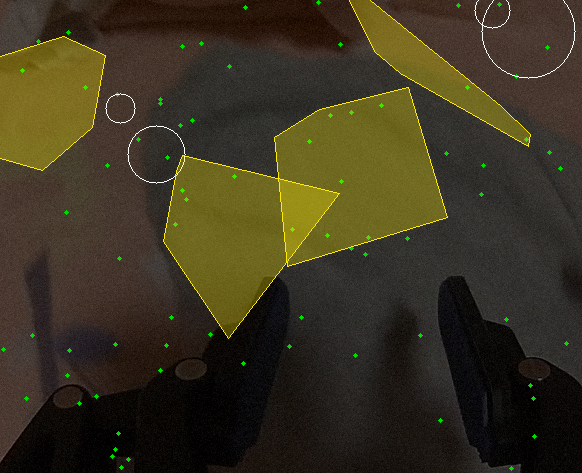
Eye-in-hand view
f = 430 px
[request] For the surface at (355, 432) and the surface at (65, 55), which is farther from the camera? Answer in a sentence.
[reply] Checking the surface at (355, 432) against the surface at (65, 55), the farther from the camera turns out to be the surface at (65, 55).
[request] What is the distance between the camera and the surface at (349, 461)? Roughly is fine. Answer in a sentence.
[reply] The camera sees the surface at (349, 461) at a depth of 13 cm.
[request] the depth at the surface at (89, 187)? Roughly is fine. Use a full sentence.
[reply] The distance between the camera and the surface at (89, 187) comes out to 20 cm.
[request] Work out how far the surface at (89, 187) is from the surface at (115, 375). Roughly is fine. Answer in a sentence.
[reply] The distance separating the surface at (89, 187) and the surface at (115, 375) is roughly 9 cm.
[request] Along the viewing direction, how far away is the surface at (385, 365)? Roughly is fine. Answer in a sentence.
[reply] Along the camera's viewing axis, the surface at (385, 365) is 14 cm out.
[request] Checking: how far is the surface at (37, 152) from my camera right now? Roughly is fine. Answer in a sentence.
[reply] Looking through the camera, the surface at (37, 152) is about 21 cm away.
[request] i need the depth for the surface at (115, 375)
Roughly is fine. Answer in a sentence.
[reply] Looking through the camera, the surface at (115, 375) is about 16 cm away.
